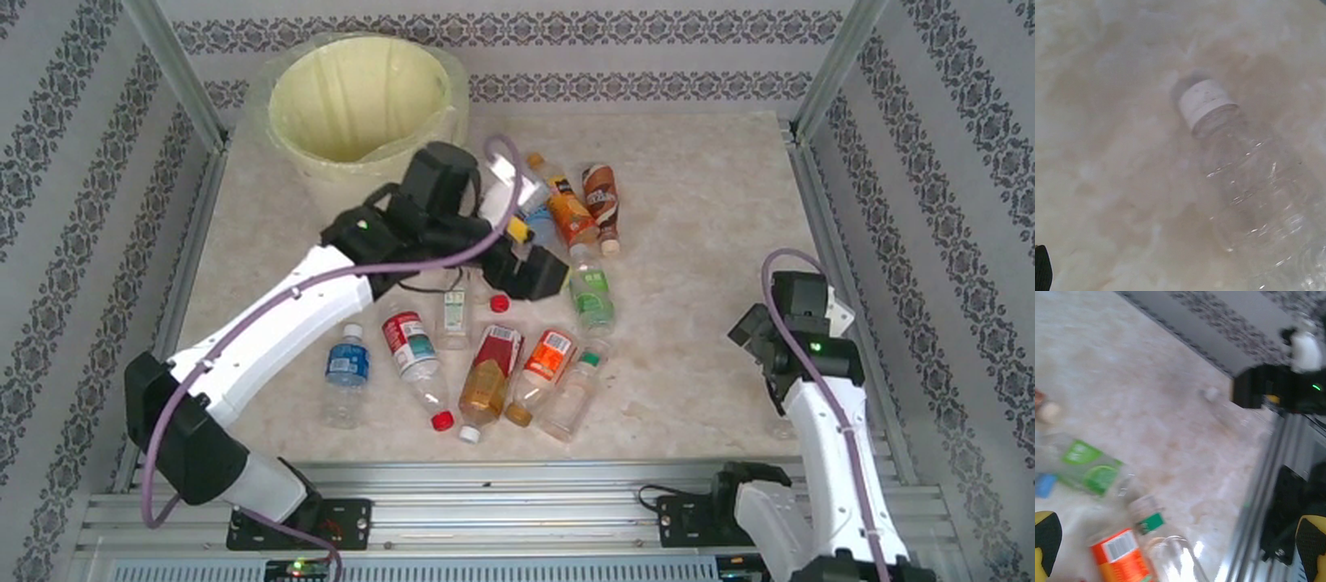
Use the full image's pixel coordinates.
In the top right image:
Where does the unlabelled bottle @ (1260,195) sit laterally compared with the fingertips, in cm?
4 cm to the right or so.
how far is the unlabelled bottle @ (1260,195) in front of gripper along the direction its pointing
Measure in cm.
Around 10 cm forward.
